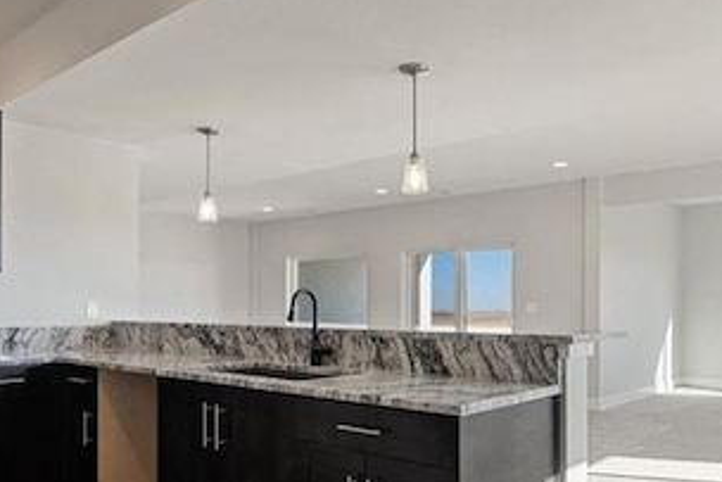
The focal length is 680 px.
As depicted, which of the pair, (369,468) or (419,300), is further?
(419,300)

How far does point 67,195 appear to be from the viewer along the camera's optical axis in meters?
4.54

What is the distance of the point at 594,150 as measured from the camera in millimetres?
6238

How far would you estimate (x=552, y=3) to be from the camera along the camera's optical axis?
2.82m

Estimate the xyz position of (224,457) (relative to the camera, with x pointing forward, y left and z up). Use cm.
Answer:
(273, 56, -89)

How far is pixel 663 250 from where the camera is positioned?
9.04 m

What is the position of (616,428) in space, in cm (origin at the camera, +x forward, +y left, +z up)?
(633, -242, -180)

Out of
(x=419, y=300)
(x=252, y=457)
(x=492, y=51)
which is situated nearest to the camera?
(x=252, y=457)

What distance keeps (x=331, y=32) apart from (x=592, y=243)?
531 centimetres

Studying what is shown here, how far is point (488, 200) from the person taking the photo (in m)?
8.54

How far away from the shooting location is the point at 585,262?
24.8ft

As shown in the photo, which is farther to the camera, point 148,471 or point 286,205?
point 286,205

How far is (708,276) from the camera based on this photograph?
30.4 feet

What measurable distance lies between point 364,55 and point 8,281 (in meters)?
2.58

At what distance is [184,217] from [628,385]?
261 inches

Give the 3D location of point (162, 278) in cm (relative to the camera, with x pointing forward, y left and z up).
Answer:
(1003, 291, -60)

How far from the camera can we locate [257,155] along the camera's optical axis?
579cm

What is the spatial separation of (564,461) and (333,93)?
241cm

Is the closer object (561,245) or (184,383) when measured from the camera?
(184,383)

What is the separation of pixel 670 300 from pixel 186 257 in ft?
22.8

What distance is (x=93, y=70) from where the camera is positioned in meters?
3.42

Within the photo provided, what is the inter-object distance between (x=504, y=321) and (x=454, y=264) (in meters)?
1.03

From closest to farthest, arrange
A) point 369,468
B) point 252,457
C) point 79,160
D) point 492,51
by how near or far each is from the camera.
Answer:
point 369,468 < point 252,457 < point 492,51 < point 79,160
